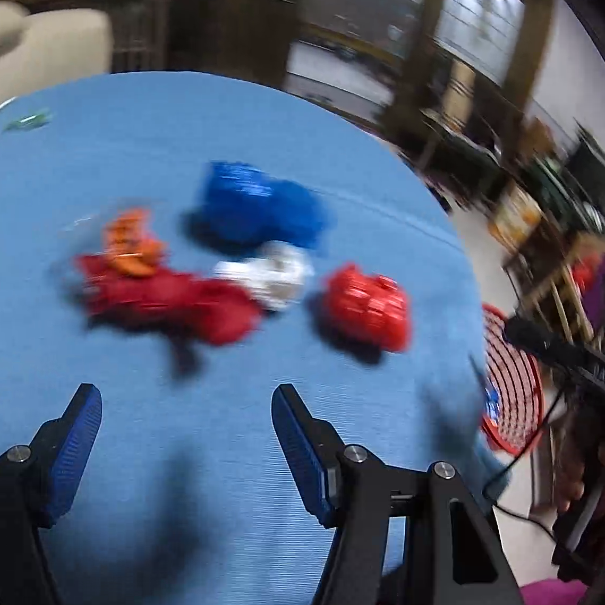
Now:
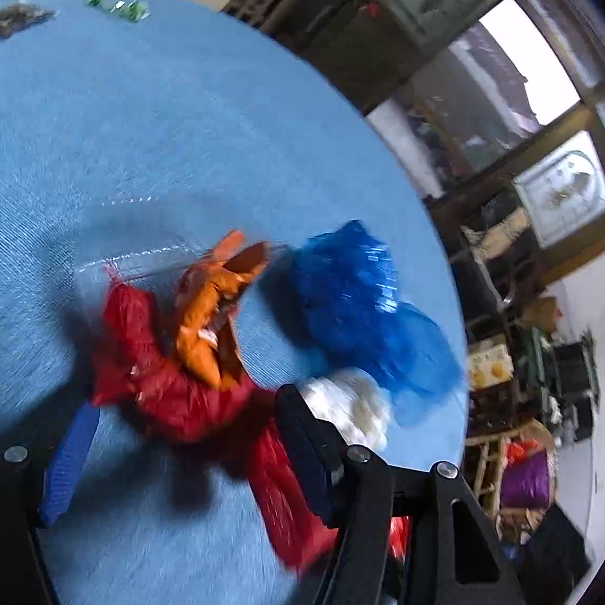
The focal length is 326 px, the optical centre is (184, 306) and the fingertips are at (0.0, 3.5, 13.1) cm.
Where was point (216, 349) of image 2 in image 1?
[141, 258]
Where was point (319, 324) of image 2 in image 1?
[229, 230]
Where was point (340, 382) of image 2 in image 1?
[258, 254]
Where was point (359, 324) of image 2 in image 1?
[250, 214]
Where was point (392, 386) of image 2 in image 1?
[303, 237]
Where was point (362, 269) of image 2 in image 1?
[226, 183]
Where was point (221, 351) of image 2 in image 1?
[145, 263]
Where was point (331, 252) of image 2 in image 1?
[207, 188]
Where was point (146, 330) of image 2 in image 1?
[102, 271]
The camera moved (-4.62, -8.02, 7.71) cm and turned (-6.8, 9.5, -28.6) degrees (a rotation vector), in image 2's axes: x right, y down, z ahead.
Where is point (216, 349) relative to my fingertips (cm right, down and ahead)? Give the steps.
Match in image 1: (141, 258)
Lens distortion: small
Corrected for the turn = (141, 258) rotated by (6.8, -9.5, 28.6) degrees = (125, 188)
Parallax in y = 188 - 349 = -161 px
Pixels from centre = 188 - 306 = -118 px
Depth = (focal length * move down - pixels from centre * move ahead) / parallax = (326 * (-8.02) - (-118) * 7.71) / (-161) = (-2614.52 - (-909.78)) / (-161) = -1704.74 / (-161) = 10.6 cm
Right of the camera = (x - centre x) * depth / focal length = (216 - 184) * 10.6 / 326 = 1.0 cm
Down from the camera = (y - centre y) * depth / focal length = (349 - 306) * 10.6 / 326 = 1.4 cm
Offset = (right, down, depth) - fingertips = (1.0, 1.4, 10.6) - (0.0, 3.5, 13.1) = (1.0, -2.1, -2.5) cm
Between the fingers? no
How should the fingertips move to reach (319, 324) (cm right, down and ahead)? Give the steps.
Match in image 1: (229, 230)
Lens distortion: small
Corrected for the turn = (229, 230) rotated by (6.8, -9.5, 28.6) degrees = (218, 210)
Parallax in y = 210 - 324 = -114 px
Pixels from centre = 210 - 306 = -96 px
Depth = (focal length * move down - pixels from centre * move ahead) / parallax = (326 * (-8.02) - (-96) * 7.71) / (-114) = (-2614.52 - (-740.16)) / (-114) = -1874.36 / (-114) = 16.4 cm
Right of the camera: about 7.2 cm
Down from the camera: about 1.0 cm
Offset = (right, down, depth) - fingertips = (7.2, 1.0, 16.4) - (0.0, 3.5, 13.1) = (7.2, -2.5, 3.3) cm
Between the fingers? no
